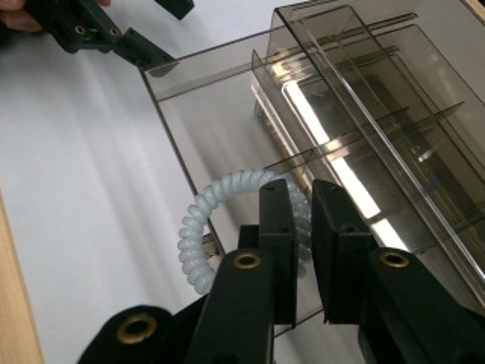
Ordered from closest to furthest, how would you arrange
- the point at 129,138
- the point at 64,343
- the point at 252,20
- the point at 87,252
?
the point at 64,343, the point at 87,252, the point at 129,138, the point at 252,20

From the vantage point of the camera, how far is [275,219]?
0.084 meters

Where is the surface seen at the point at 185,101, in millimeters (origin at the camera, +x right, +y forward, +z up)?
(-47, 279, 68)

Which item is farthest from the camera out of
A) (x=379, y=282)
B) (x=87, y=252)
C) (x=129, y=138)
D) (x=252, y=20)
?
(x=252, y=20)

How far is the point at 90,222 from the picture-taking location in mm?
234

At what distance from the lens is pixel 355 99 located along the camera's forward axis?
0.164 metres

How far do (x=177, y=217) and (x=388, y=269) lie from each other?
0.190 meters

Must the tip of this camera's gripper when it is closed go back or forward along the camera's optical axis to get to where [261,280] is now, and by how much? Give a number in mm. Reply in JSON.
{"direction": "back", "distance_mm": 46}

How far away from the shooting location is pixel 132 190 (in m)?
0.245

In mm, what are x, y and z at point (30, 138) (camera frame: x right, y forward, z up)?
(-154, 253, 32)

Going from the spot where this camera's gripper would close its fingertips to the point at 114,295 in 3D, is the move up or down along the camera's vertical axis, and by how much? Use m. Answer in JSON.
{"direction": "down", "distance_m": 0.064}

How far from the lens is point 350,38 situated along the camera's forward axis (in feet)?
0.733

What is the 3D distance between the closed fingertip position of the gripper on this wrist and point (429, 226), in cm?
7.3

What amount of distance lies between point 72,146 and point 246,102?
13.9cm

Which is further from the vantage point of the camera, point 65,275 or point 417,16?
point 417,16

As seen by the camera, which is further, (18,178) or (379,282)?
(18,178)

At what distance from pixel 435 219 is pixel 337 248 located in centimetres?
9.2

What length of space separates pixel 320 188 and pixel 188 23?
270 mm

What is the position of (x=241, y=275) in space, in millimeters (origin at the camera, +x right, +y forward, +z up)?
(0, 67, -19)

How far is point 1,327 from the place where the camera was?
0.221 meters

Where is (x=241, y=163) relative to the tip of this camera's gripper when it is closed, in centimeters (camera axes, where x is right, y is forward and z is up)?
(-1.8, 15.1, 2.4)

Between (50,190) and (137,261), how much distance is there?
80mm

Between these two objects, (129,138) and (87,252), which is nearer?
(87,252)

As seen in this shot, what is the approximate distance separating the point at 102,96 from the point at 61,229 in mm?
110

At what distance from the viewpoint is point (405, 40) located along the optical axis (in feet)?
0.828

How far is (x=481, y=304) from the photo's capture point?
0.420ft

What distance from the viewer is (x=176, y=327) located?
61 millimetres
